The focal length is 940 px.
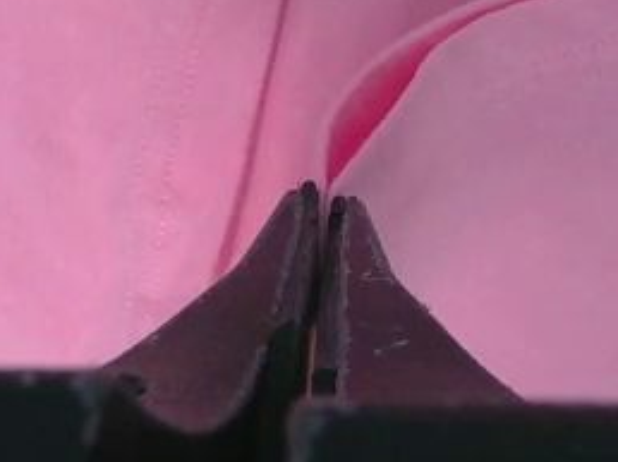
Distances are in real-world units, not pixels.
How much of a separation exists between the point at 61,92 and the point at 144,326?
2.29 inches

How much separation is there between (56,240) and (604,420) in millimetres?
194

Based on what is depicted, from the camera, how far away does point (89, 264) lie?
0.713ft

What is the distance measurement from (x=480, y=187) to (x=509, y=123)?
0.051ft

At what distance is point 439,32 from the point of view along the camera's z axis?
0.190 meters

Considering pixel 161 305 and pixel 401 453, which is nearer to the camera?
pixel 401 453

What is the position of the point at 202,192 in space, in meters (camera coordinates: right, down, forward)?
(-0.023, -0.009, 0.209)

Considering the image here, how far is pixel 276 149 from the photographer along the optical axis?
0.669ft

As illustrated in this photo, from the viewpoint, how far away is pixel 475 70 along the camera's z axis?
19.0 cm

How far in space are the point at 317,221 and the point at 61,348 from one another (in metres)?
0.115

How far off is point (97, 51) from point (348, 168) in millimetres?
58

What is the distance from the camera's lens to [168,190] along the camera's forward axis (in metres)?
0.209

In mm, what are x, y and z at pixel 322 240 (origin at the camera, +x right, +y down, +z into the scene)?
(2, 1, 126)

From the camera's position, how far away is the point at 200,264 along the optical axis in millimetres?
216

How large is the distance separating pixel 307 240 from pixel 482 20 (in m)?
0.084

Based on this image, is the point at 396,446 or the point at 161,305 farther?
the point at 161,305

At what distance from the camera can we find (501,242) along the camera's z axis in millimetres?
206

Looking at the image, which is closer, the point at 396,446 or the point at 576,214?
the point at 396,446

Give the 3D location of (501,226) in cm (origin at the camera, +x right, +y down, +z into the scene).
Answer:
(4.2, -0.1, 20.5)

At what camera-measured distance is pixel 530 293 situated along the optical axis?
21.2 centimetres

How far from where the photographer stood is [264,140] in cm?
20.3
